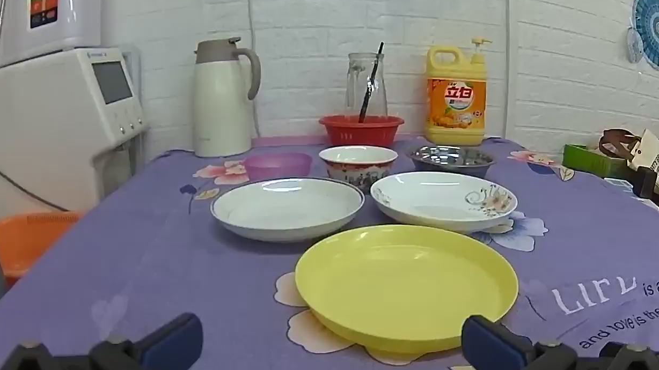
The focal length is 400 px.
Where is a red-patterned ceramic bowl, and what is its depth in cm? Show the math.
Location: (358, 165)
Opposite edges: (326, 165), (391, 170)
Apparent span = sqrt((391 - 326)**2 + (170 - 165)**2) = 65 px
Actual span ~ 8.8 cm
Distance = focal length * actual span / apparent span = 400 * 8.8 / 65 = 54.2 cm
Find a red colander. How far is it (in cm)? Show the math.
Location: (360, 128)
Opposite edges: (326, 130), (396, 131)
Apparent span = sqrt((396 - 326)**2 + (131 - 130)**2) = 70 px
Actual span ~ 14.6 cm
Distance = focal length * actual span / apparent span = 400 * 14.6 / 70 = 83.4 cm
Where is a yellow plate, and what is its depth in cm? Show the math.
Location: (406, 286)
Opposite edges: (294, 281), (516, 299)
Apparent span = sqrt((516 - 294)**2 + (299 - 281)**2) = 223 px
Actual span ~ 16.9 cm
Distance = focal length * actual span / apparent span = 400 * 16.9 / 223 = 30.3 cm
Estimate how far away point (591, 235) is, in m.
0.408
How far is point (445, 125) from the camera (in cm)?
87.7
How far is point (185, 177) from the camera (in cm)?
65.6
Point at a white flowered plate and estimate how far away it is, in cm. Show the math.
Location: (444, 200)
Opposite edges: (371, 188), (512, 212)
Apparent span = sqrt((512 - 371)**2 + (212 - 188)**2) = 143 px
Actual span ~ 17.3 cm
Distance = focal length * actual span / apparent span = 400 * 17.3 / 143 = 48.4 cm
